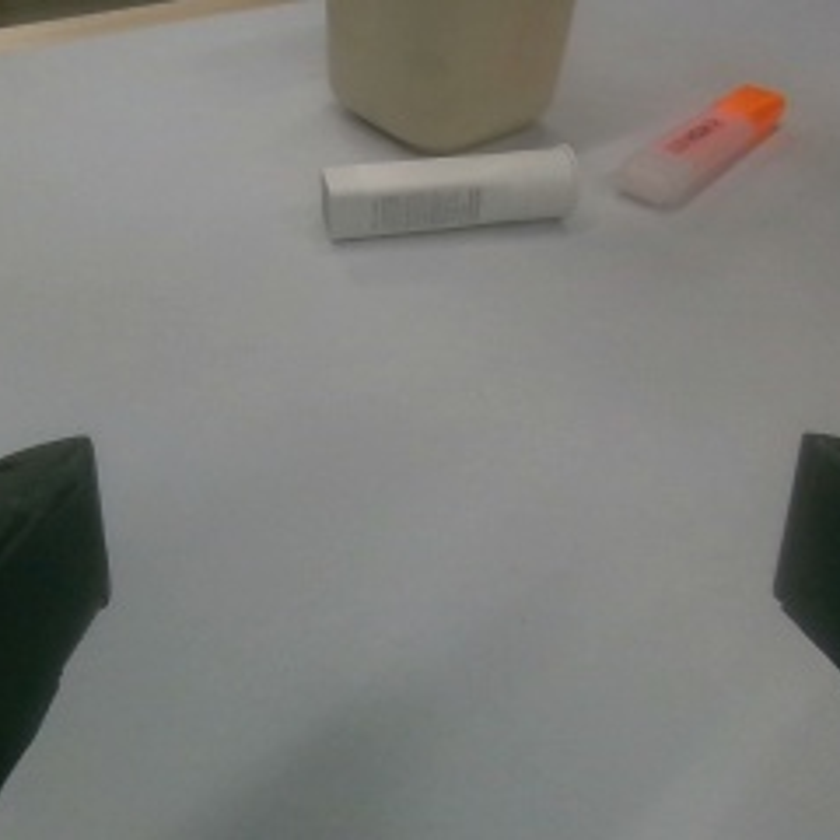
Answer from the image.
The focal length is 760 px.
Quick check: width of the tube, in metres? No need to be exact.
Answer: ~0.02 metres
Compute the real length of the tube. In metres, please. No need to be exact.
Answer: ~0.09 metres
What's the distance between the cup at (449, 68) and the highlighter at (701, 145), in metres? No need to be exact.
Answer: ~0.11 metres
